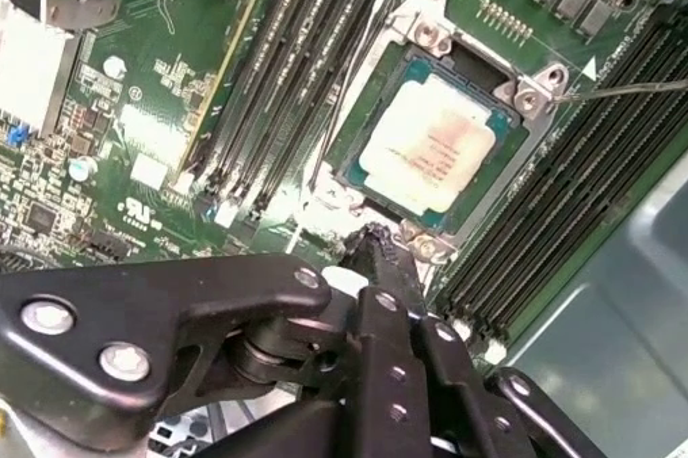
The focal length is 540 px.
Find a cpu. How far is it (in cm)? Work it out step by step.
Pixel: (443, 140)
Edges: (392, 199), (462, 93)
Span in the image = sqrt((462 - 392)**2 + (199 - 93)**2) = 127 px
Actual span ~ 4.9 cm
Depth = focal length * actual span / span in the image = 540 * 4.9 / 127 = 20.8 cm
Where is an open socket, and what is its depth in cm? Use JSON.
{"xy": [526, 102], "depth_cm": 20.6}
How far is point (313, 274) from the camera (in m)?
0.123
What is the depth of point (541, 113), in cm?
21.0
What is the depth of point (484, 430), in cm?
9.4
